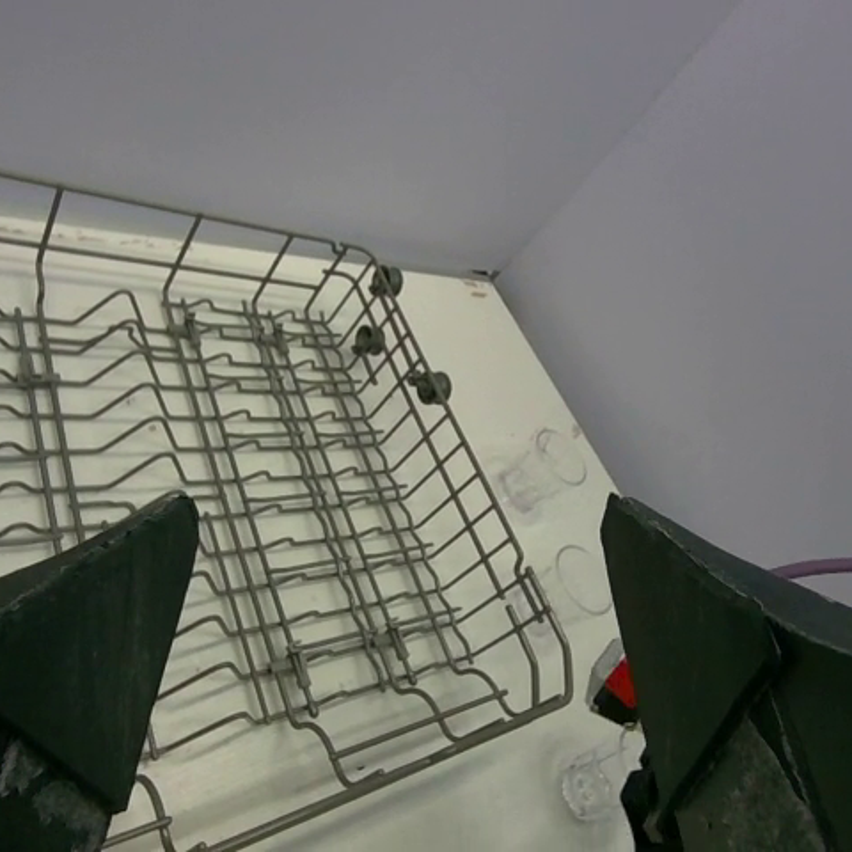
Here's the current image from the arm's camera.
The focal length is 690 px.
How far forward until the jaws are level with the dish rack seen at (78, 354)?
1. 1.24 m
2. 0.15 m
3. 0.61 m
4. 0.30 m
4
Does aligning the hand with the dish rack involve moving right?
1. No
2. Yes
1
